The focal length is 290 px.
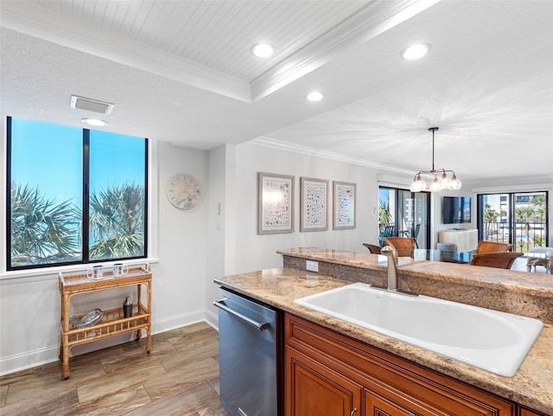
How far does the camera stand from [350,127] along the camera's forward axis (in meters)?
3.27

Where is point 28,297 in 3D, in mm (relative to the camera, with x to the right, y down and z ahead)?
(-2250, 817, 2623)

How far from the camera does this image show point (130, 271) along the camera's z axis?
3.00 m

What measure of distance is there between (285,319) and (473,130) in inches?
127

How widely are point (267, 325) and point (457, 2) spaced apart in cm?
167

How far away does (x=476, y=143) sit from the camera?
3941 mm

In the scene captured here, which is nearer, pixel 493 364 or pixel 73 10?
pixel 493 364

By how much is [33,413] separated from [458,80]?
3834 millimetres

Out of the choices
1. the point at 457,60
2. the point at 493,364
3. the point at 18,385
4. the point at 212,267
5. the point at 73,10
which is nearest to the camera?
the point at 493,364

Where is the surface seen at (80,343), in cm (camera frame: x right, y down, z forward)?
(-171, 119, 252)

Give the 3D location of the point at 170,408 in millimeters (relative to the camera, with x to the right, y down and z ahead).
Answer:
(-757, 1434, 2064)

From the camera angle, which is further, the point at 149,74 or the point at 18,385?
the point at 18,385

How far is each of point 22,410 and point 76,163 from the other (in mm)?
2103

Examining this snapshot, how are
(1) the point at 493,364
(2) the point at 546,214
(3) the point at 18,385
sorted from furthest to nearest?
1. (2) the point at 546,214
2. (3) the point at 18,385
3. (1) the point at 493,364

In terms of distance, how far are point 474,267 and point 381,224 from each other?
4.11 m

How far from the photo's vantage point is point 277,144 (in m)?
3.80

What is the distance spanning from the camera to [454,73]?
1993 mm

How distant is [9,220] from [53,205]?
0.34m

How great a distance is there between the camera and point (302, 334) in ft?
4.70

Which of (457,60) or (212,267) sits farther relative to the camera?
(212,267)

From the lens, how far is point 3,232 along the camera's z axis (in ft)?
8.28

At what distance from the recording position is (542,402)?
73 centimetres

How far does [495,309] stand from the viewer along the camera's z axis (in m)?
1.35
